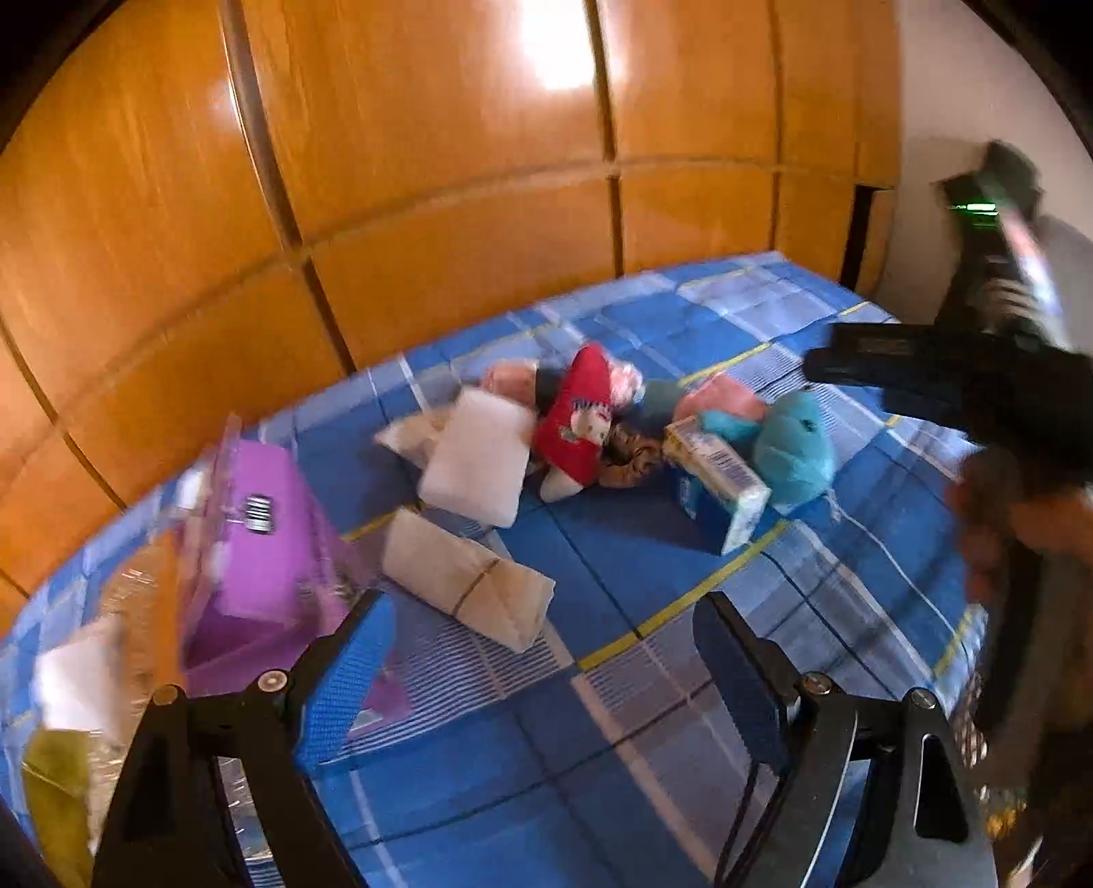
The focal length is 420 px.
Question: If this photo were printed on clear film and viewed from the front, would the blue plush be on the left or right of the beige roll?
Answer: Right

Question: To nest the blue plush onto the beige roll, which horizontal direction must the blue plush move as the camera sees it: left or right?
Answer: Left

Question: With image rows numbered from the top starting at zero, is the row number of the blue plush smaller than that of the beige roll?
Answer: Yes

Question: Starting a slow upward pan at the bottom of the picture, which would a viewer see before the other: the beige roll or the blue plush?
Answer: The beige roll

